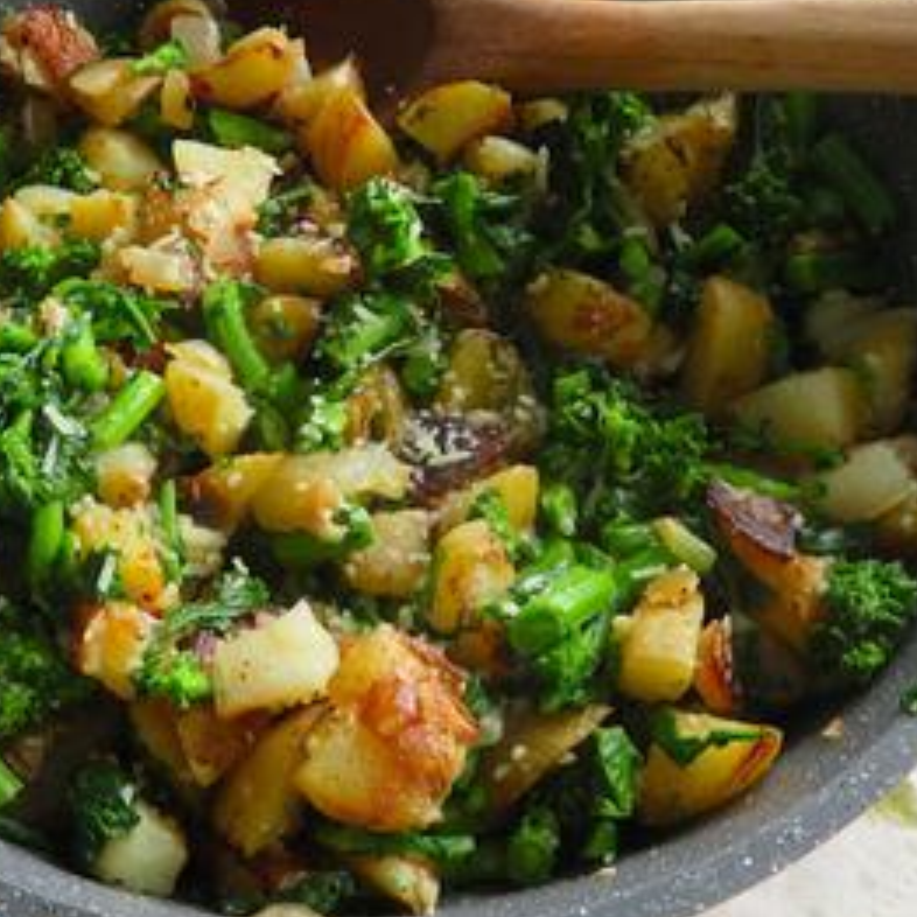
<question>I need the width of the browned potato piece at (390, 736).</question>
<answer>approx. 31 mm</answer>
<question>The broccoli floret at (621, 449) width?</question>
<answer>approx. 24 mm</answer>
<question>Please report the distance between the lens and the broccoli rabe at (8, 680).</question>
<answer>approx. 458 mm</answer>
